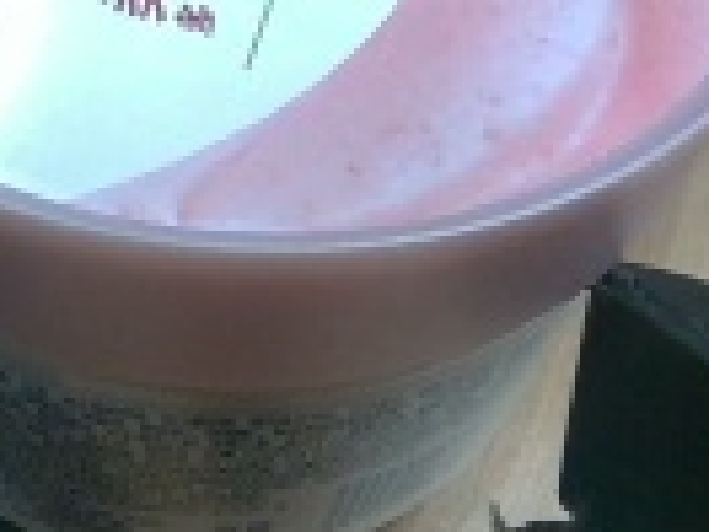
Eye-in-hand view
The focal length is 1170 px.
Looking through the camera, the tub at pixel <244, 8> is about 0.079 m away.
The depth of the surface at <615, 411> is 0.093 m.
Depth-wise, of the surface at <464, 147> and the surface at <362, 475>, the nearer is the surface at <464, 147>.
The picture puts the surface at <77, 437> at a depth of 0.091 m.
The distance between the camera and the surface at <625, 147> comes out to 0.079 m.
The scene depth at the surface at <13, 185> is 0.070 m.
